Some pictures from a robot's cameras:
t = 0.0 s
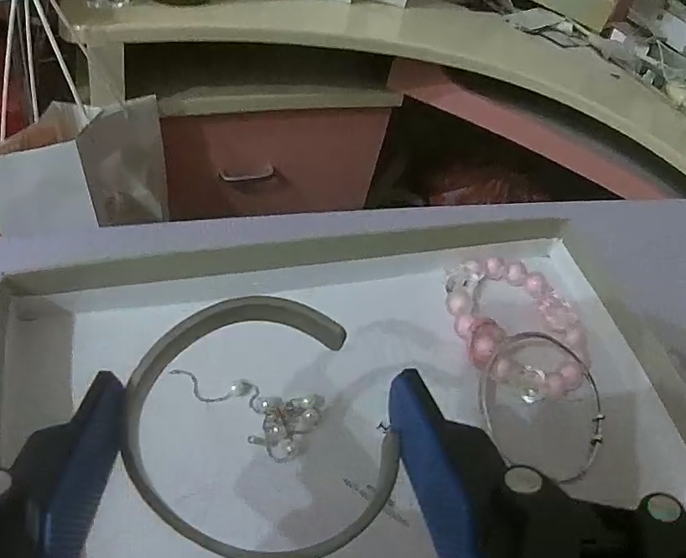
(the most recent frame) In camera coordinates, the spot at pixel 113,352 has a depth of 191 mm.
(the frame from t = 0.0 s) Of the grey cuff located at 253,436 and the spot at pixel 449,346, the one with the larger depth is the spot at pixel 449,346.
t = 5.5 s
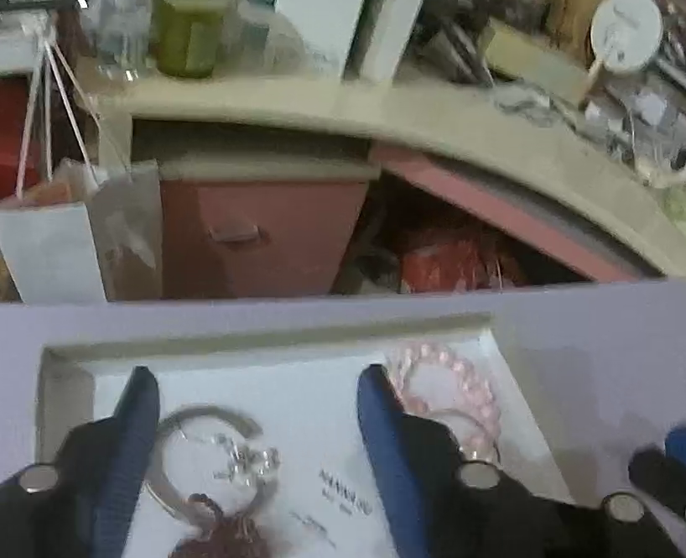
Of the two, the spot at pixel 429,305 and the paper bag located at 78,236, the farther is the paper bag located at 78,236.
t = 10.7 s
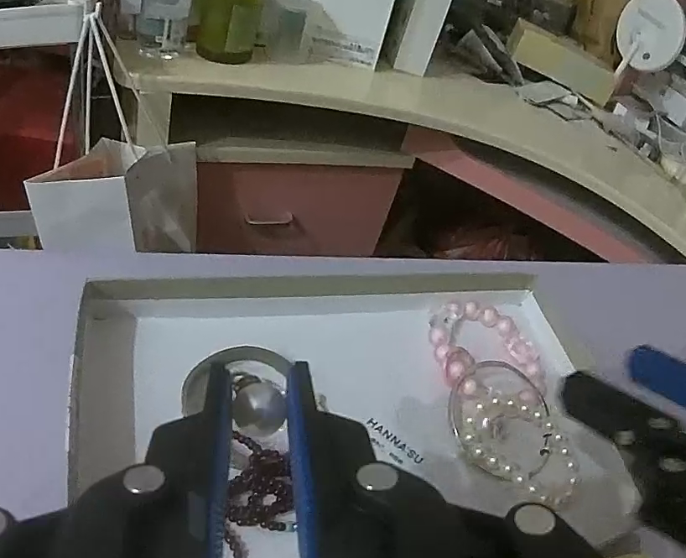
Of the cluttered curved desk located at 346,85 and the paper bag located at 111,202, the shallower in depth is the paper bag.
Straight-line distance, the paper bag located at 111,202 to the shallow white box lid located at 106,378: 300 mm.
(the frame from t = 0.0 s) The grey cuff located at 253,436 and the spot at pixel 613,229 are 294 mm apart.
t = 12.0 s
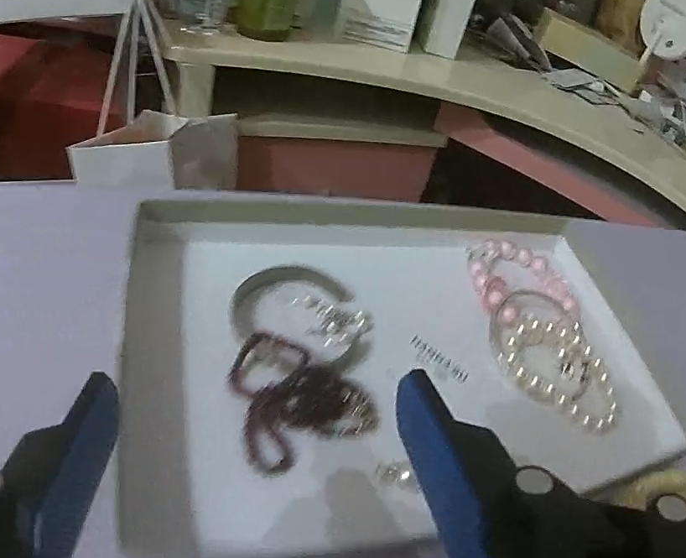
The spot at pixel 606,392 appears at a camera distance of 269 mm.
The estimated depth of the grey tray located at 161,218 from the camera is 267 mm.
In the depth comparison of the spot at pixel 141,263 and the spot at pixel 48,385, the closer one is the spot at pixel 48,385.
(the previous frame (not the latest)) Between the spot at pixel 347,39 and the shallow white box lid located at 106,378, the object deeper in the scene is the spot at pixel 347,39.
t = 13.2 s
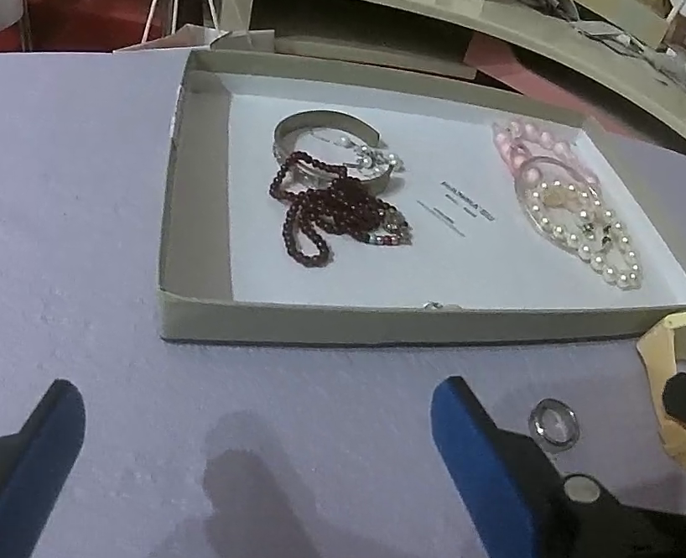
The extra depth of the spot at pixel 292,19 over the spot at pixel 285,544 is 494 mm.
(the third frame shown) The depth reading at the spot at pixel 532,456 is 269 mm.
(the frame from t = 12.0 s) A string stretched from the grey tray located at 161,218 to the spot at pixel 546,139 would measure 609 mm.
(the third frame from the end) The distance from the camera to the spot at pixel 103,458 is 201 mm.
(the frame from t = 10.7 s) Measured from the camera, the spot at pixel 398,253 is 999 mm away.
